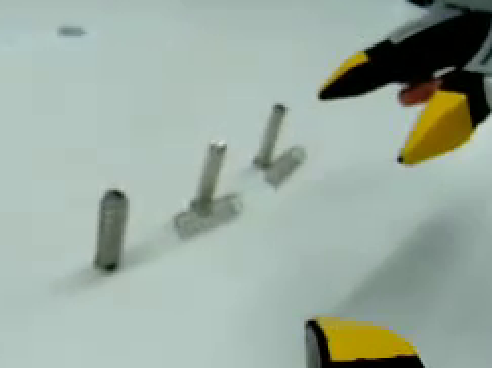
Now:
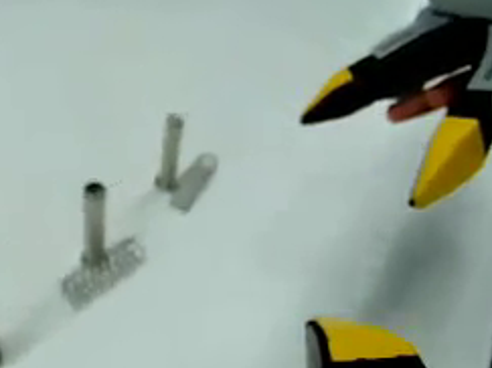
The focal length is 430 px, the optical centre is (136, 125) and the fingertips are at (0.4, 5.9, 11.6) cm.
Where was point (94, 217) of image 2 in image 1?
[208, 171]
